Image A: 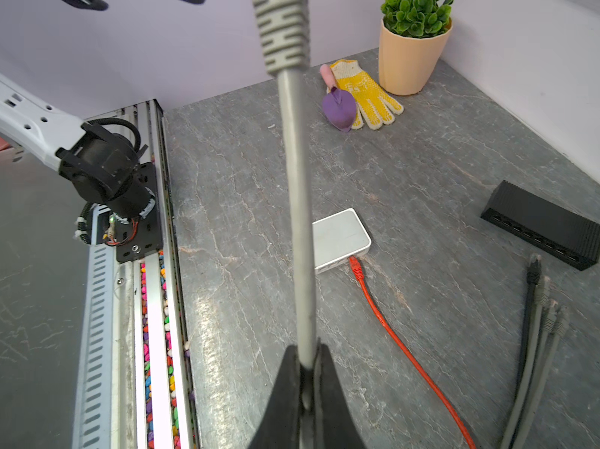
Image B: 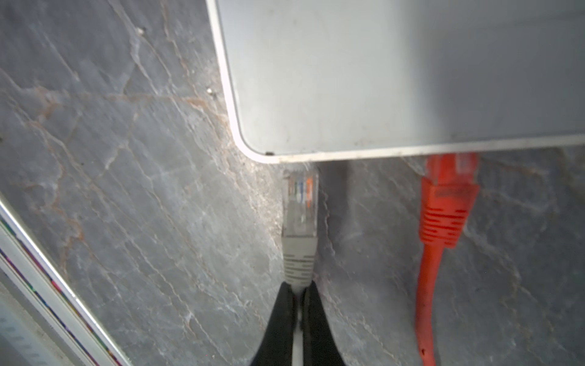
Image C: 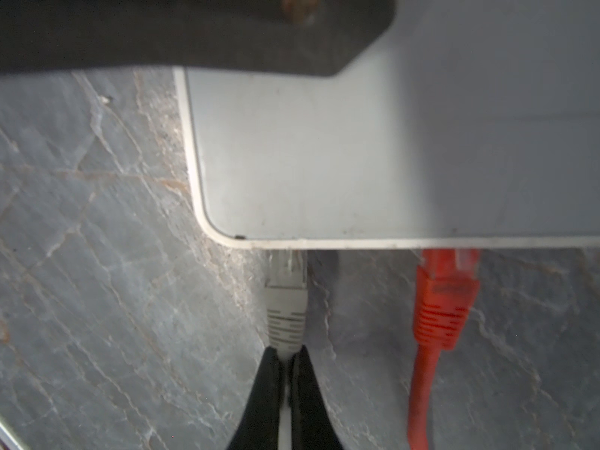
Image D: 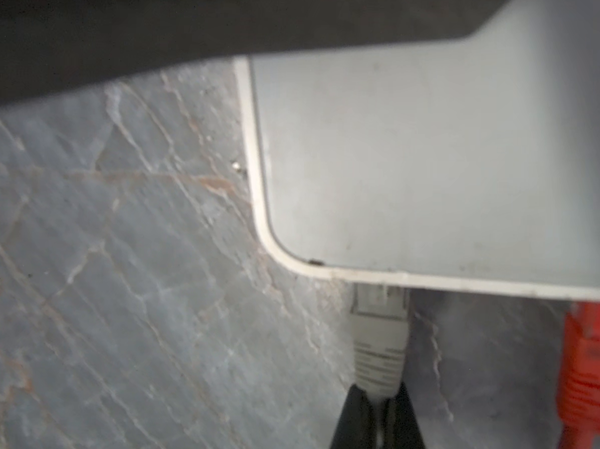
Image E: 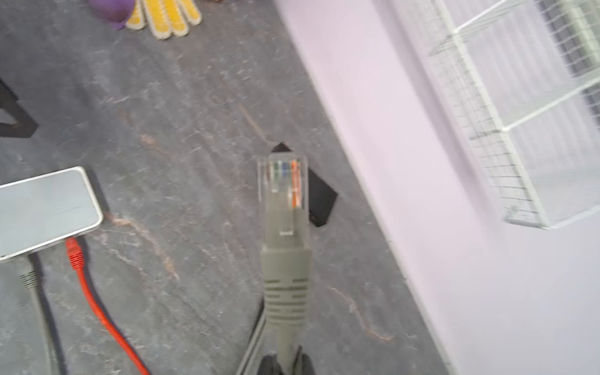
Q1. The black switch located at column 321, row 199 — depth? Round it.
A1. 54 cm

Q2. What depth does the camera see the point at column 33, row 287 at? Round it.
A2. 30 cm

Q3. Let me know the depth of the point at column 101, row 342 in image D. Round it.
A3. 13 cm

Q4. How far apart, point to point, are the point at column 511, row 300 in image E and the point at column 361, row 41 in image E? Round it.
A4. 51 cm

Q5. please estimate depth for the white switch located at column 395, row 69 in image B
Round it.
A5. 6 cm

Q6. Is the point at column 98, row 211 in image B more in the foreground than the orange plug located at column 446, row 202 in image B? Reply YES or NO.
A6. NO

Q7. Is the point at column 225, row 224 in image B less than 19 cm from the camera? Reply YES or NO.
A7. YES

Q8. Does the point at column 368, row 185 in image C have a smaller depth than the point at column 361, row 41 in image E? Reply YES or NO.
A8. YES

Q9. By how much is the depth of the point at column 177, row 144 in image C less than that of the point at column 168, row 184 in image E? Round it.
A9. 34 cm

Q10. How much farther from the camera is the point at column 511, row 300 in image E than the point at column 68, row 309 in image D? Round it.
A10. 42 cm

